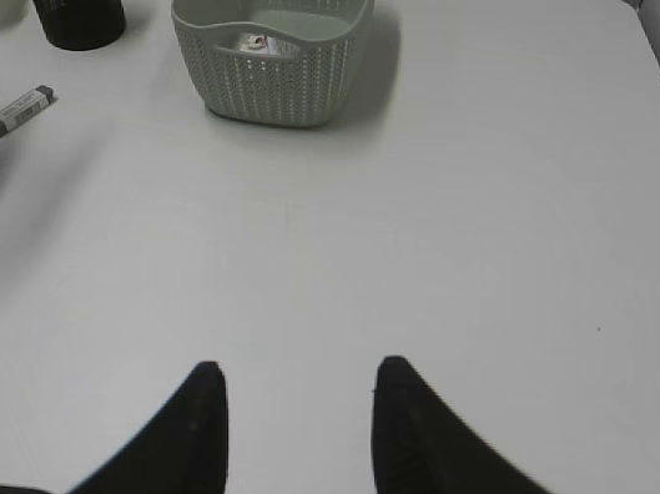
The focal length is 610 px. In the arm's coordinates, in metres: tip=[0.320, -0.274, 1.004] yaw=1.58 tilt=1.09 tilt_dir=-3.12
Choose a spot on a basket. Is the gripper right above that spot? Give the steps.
Basket: at (271, 64)
Spot straight below the gripper: below the picture
Gap right in the picture ~ -0.021 m
Gap up in the picture ~ 0.351 m
Picture right, in the arm's axes = (cos(yaw), sin(yaw)) = (cos(1.58), sin(1.58)) = (-0.009, 1.000)
Picture up, in the arm's axes = (-sin(yaw), cos(yaw)) = (-1.000, -0.009)
Move = gap right * picture right + gap up * picture up = -0.021 * (-0.009, 1.000) + 0.351 * (-1.000, -0.009) = (-0.351, -0.024) m
New position = tip + move = (0.320, -0.274) + (-0.351, -0.024) = (-0.031, -0.298) m
Length of the move = sqrt((-0.351)**2 + (-0.024)**2) = 0.352 m
Lined up (within 0.02 m)? 0.352 >= 0.02, so no
